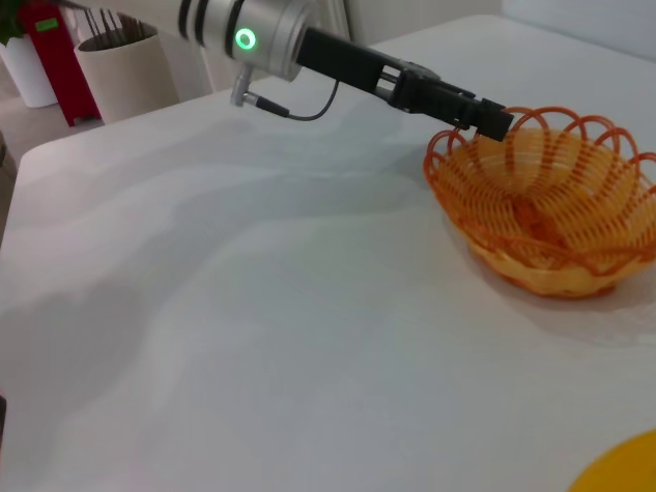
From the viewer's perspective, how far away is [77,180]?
0.615 metres

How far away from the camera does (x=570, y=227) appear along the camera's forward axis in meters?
0.384

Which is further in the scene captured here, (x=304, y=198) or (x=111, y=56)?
(x=111, y=56)

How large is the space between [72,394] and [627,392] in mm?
285

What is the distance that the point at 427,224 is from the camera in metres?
0.427

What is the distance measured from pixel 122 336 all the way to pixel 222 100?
1.352 feet

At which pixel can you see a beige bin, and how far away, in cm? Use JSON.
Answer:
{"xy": [116, 65], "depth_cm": 205.8}

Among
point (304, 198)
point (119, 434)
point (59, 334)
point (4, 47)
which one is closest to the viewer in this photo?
point (119, 434)

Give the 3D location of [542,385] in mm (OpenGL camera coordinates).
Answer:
(100, -65, -292)

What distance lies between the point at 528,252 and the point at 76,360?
26.6cm

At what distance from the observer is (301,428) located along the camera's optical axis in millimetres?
299

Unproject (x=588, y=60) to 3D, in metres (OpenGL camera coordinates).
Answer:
(0.254, 0.181, -0.617)

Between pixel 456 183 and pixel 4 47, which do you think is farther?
pixel 4 47

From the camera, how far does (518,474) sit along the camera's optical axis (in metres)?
0.256

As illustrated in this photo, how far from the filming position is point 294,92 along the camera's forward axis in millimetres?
709

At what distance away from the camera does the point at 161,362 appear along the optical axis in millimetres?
361

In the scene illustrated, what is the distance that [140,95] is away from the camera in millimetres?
2129

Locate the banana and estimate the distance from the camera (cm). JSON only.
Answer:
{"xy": [619, 475], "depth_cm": 21.6}

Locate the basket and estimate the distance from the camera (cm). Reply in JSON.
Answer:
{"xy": [546, 205], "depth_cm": 40.9}

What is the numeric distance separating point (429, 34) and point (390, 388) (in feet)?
1.964
